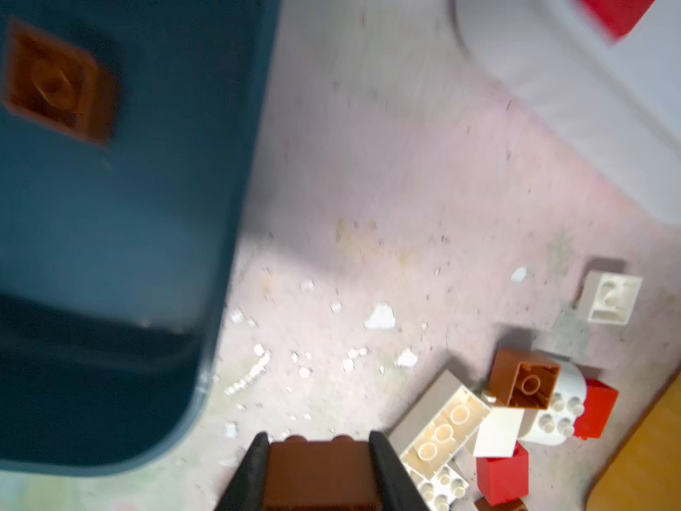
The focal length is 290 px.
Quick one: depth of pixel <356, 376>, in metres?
Roughly 0.196 m from the viewpoint.
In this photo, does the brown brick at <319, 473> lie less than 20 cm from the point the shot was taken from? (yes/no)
Yes.
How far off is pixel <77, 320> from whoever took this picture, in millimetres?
About 154 mm.
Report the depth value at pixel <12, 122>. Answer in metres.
Estimated at 0.137 m.
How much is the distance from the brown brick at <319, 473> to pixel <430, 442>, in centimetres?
I'd say 15.5 cm.
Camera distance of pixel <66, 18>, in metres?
Close to 0.137 m.
